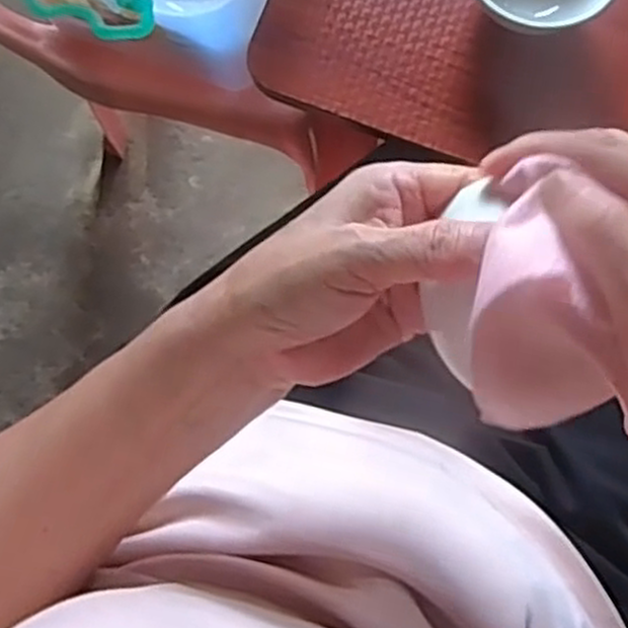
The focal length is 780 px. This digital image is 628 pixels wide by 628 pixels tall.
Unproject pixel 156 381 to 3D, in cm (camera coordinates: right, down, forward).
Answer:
(-5.9, 2.3, 31.5)

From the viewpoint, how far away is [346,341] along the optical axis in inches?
12.79

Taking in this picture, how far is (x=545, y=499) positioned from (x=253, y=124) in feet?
1.24

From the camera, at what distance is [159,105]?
667 mm

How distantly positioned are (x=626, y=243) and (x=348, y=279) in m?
0.09

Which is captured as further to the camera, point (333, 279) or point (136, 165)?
point (136, 165)

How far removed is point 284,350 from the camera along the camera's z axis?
1.010 feet

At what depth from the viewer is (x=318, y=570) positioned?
367mm

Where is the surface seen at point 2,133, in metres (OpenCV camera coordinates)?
(-0.414, -0.245, 1.048)

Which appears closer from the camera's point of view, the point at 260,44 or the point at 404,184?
the point at 404,184

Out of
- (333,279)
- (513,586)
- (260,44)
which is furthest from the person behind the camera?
(260,44)

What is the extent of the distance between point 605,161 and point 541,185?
0.076 ft

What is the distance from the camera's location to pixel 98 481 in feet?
1.08

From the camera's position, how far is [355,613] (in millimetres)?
358

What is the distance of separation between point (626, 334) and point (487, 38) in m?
0.29

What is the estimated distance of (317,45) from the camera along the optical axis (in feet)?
1.61

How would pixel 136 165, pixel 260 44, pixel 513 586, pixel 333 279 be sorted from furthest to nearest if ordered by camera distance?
pixel 136 165
pixel 260 44
pixel 513 586
pixel 333 279

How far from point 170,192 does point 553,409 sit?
2.705 feet

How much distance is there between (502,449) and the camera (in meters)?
0.47

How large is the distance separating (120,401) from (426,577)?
0.522 ft

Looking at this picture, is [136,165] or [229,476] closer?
[229,476]

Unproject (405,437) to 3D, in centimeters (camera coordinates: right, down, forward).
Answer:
(5.4, 6.8, 47.2)

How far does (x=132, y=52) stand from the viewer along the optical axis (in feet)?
2.09
